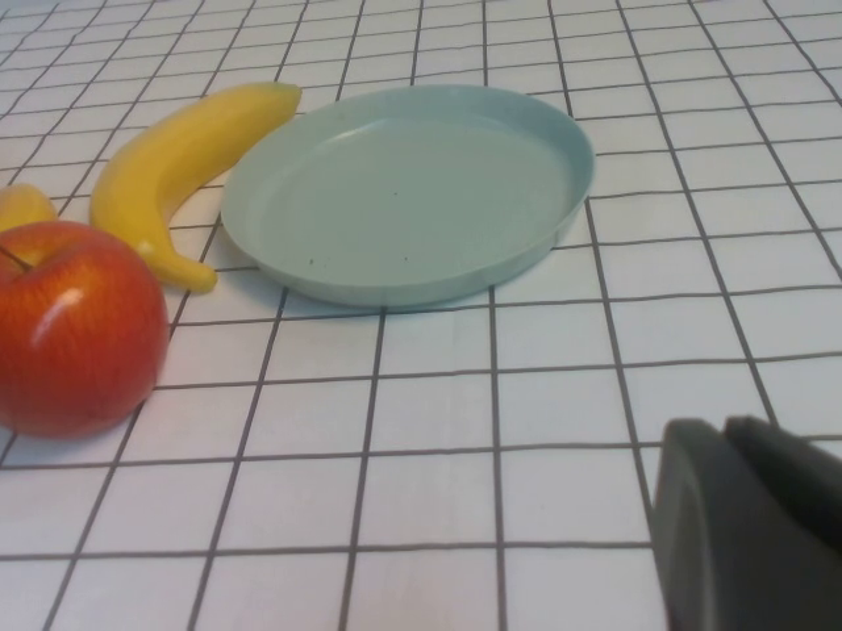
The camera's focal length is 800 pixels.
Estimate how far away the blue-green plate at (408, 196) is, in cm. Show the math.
Real size ~ 17.9 cm
Edges: (224, 196), (584, 196)
Size in pixels = 584 - 224 = 360 px
Distance = focal length * real size / size in pixels = 800 * 17.9 / 360 = 39.8 cm
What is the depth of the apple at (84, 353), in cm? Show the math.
Real size ~ 8.0 cm
Edges: (84, 226), (84, 434)
Size in pixels = 434 - 226 = 208 px
Distance = focal length * real size / size in pixels = 800 * 8.0 / 208 = 30.8 cm
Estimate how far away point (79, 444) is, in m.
0.314
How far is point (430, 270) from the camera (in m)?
0.363
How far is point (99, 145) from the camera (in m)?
0.504
